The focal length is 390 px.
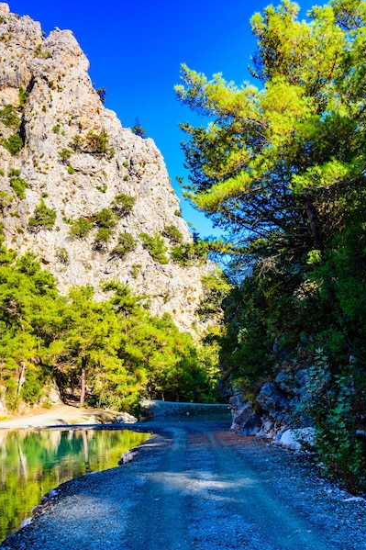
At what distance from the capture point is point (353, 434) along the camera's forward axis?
7.12m

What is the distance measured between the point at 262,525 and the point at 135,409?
40138 mm

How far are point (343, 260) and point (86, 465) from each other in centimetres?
1150

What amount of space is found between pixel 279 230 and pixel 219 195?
361 centimetres

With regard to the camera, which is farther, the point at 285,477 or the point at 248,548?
the point at 285,477

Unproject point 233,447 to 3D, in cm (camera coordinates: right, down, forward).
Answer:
(165, 565, 1281)

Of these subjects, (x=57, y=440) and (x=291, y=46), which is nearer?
(x=291, y=46)

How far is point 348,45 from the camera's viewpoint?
1052 cm

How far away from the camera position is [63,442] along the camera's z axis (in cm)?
2135

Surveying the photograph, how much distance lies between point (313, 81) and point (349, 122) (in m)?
2.68

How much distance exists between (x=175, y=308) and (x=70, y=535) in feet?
231

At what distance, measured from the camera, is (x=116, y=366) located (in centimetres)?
4195

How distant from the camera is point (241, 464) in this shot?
951 cm

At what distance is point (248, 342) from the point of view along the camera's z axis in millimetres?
17123

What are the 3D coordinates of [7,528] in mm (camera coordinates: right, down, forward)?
(-3537, 5110, 7865)

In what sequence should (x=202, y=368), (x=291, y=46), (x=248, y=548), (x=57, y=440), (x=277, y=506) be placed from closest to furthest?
(x=248, y=548), (x=277, y=506), (x=291, y=46), (x=57, y=440), (x=202, y=368)

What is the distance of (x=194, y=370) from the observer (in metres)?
57.2

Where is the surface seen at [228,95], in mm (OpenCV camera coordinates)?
(1364, -5350, 11520)

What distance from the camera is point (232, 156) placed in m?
11.2

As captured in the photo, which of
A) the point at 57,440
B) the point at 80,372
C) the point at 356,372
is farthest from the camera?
the point at 80,372

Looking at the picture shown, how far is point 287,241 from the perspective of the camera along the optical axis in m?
13.4

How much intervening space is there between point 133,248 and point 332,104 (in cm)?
6923
